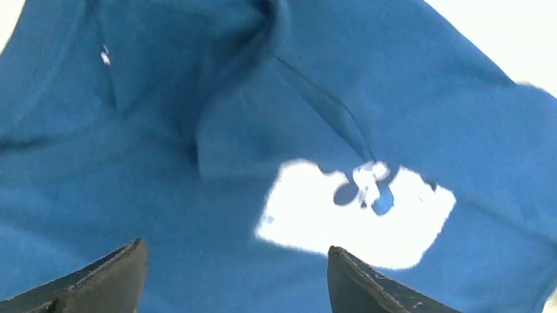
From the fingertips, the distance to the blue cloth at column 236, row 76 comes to 0.120 m.
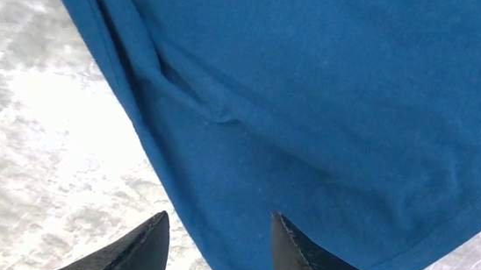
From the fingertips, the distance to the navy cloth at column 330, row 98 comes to 0.117 m.
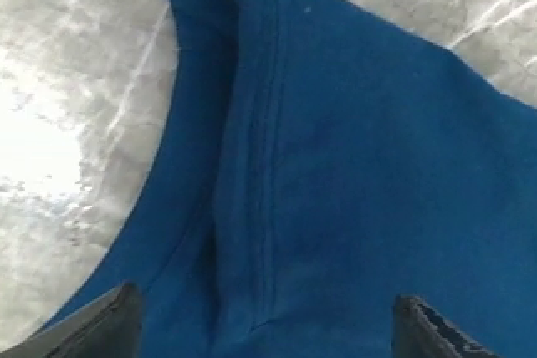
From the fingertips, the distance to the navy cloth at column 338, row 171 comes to 0.067 m.
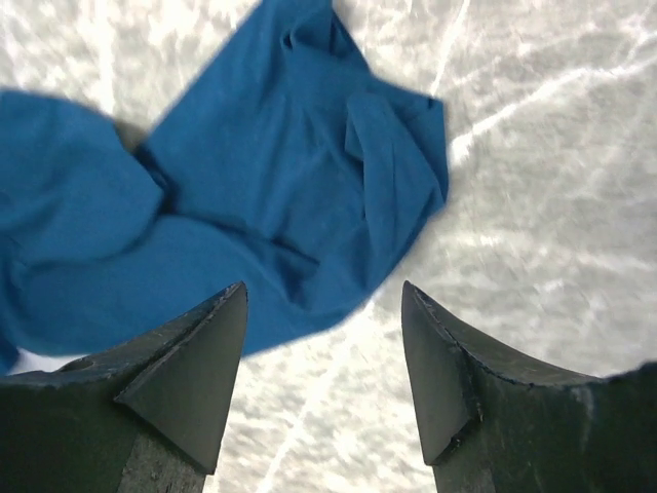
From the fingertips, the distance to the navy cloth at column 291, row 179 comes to 0.144 m.
